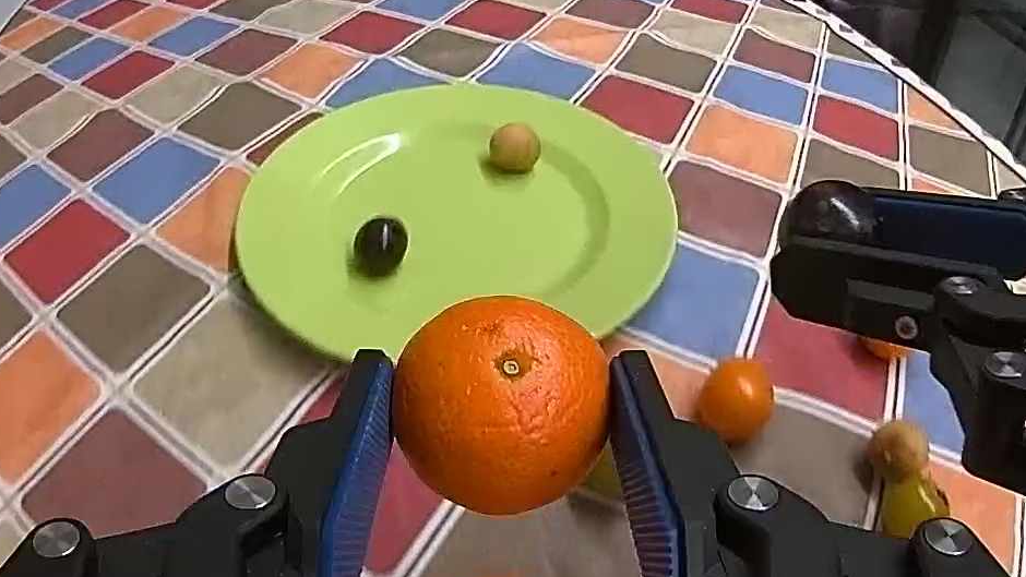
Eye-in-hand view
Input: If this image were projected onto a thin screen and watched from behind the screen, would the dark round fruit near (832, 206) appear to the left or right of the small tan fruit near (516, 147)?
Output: left
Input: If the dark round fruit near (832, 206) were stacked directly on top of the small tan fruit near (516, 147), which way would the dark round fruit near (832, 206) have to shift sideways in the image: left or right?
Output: left
